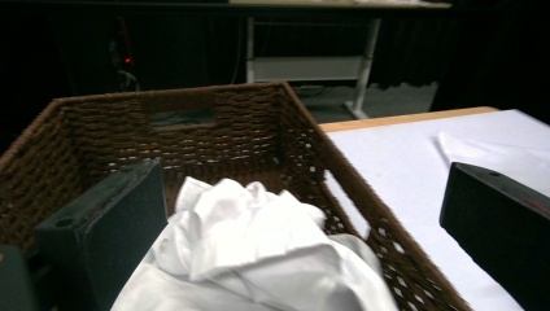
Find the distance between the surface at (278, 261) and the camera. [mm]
165 millimeters.
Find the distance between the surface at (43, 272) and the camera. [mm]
54 millimeters.
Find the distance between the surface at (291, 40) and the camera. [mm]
1642 millimeters.
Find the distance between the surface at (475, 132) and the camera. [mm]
514 millimeters.
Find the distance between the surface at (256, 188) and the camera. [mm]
232 millimeters.
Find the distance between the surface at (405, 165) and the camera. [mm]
428 millimeters.
